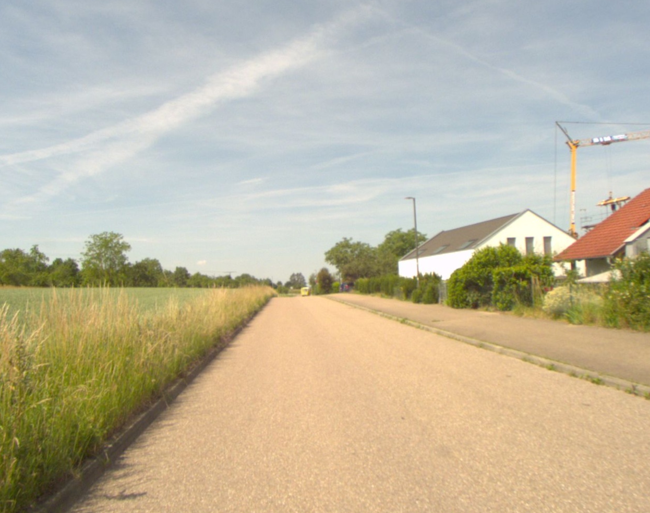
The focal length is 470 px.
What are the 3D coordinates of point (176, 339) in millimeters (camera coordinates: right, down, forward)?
(-2740, 1520, 8396)

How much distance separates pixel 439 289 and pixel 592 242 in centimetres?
812

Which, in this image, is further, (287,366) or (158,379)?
(287,366)

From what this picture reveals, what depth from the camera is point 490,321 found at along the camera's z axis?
643 inches

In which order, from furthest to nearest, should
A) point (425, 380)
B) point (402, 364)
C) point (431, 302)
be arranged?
point (431, 302)
point (402, 364)
point (425, 380)

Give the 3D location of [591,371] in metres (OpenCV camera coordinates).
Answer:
(4.23, 1.87, 7.93)

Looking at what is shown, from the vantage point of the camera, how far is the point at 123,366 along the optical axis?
18.4 feet

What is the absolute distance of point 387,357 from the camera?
10653mm

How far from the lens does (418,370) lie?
8.94 m

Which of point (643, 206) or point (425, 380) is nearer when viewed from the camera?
point (425, 380)

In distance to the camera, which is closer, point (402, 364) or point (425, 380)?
point (425, 380)

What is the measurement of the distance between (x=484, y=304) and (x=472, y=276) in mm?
1308

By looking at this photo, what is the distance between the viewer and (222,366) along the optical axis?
9.74m

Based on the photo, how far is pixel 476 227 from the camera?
43.0 metres

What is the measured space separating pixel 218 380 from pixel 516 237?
33.8m

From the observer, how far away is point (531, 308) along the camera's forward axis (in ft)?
60.2

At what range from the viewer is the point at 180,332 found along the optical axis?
874 cm

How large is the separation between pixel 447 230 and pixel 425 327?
1370 inches

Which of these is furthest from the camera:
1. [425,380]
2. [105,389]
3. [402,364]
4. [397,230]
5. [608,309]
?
[397,230]

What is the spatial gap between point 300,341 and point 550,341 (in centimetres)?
653

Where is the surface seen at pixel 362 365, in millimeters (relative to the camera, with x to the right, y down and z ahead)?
(727, 2233, 9645)

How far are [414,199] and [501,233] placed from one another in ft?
39.8

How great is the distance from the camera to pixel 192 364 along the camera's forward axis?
26.8 ft
